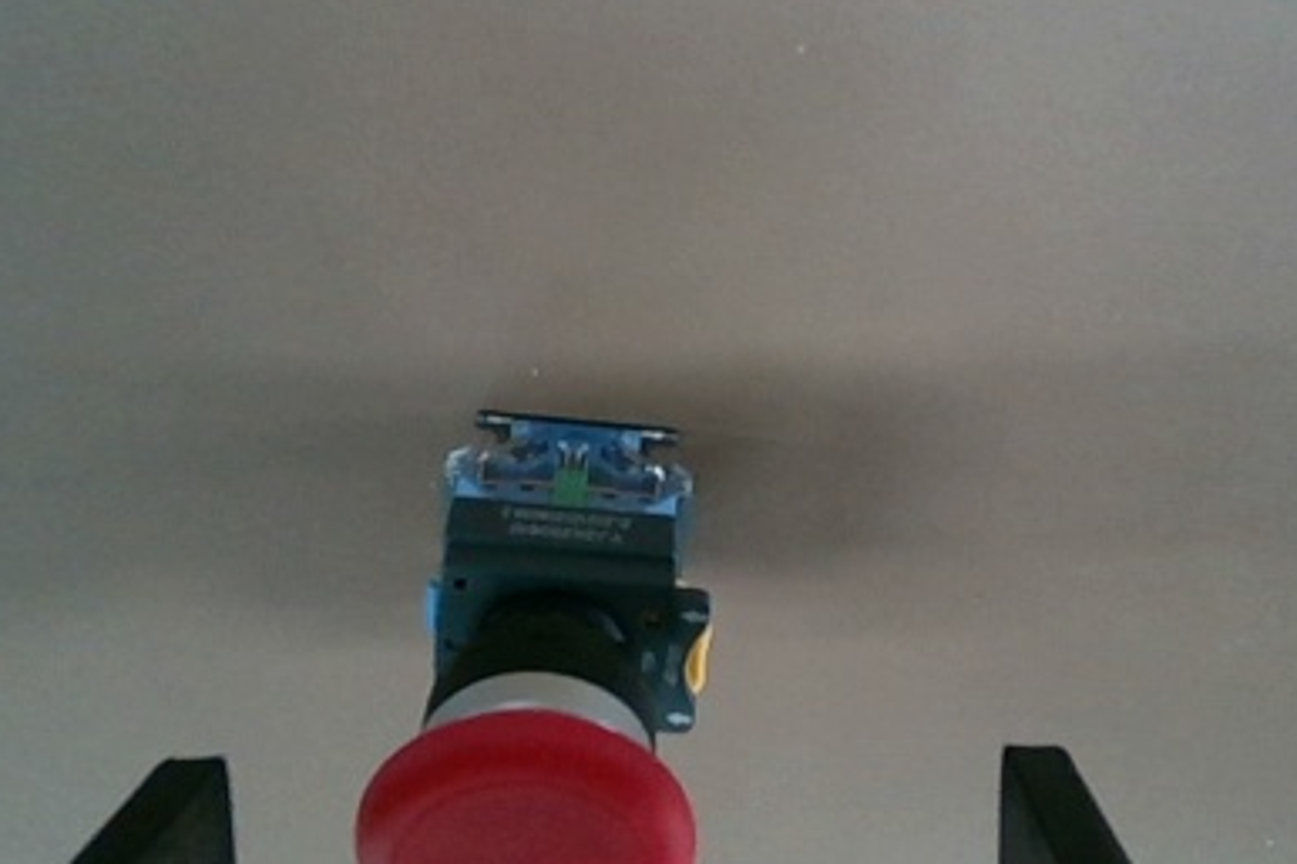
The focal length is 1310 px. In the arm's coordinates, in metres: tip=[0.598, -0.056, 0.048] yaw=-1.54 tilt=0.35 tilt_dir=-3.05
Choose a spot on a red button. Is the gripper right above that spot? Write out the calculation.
Red button: at (529, 845)
Where the gripper would land: (624, 783)
Offset right in the image ≈ -0.010 m
Offset up in the image ≈ 0.008 m (measured in the arm's xy plane; from this camera angle, the point appears below the landing spot)
Image right, in the arm's axes = (cos(yaw), sin(yaw)) = (cos(-1.54), sin(-1.54)) = (0.031, -1.000)
Image up, in the arm's axes = (-sin(yaw), cos(yaw)) = (1.000, 0.031)
Move = offset right × image right + offset up × image up = -0.010 × (0.031, -1.000) + 0.008 × (1.000, 0.031) = (0.008, 0.010) m
Target = tip + move = (0.598, -0.056) + (0.008, 0.010) = (0.606, -0.046) m
Distance to move = √(0.008² + 0.010²) = 0.013 m
Lined up (within 0.02 m)? 0.013 < 0.02, so yes
